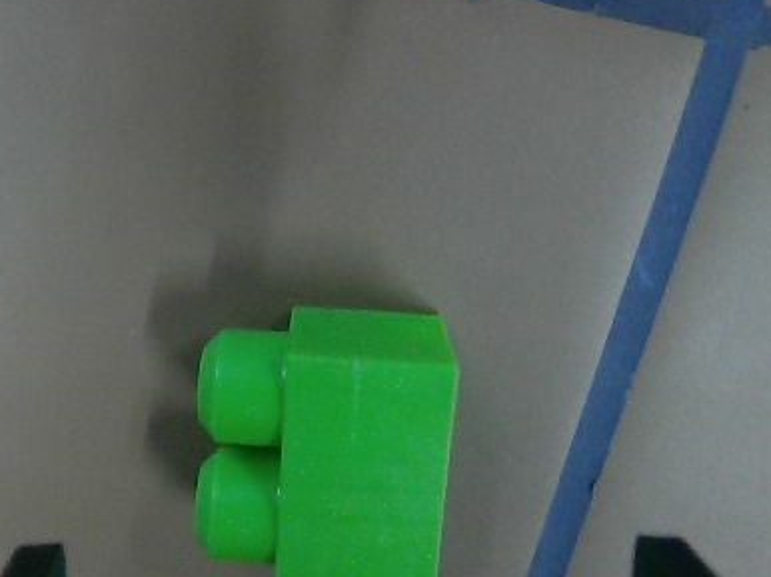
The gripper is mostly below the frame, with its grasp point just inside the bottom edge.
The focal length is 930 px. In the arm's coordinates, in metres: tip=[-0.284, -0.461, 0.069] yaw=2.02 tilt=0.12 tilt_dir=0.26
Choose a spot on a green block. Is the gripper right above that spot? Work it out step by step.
Green block: pixel (342, 482)
Spot straight below the gripper: (336, 452)
Error right in the image ≈ 0.001 m
Error up in the image ≈ -0.006 m
Image right, in the arm's axes = (cos(yaw), sin(yaw)) = (cos(2.02), sin(2.02)) = (-0.434, 0.901)
Image up, in the arm's axes = (-sin(yaw), cos(yaw)) = (-0.901, -0.434)
Move = error right × image right + error up × image up = 0.001 × (-0.434, 0.901) + (-0.006) × (-0.901, -0.434) = (0.005, 0.004) m
Target = tip + move = (-0.284, -0.461) + (0.005, 0.004) = (-0.279, -0.457) m
Length of the move = √(0.005² + 0.004²) = 0.006 m
Lined up (within 0.02 m)? 0.006 < 0.02, so yes
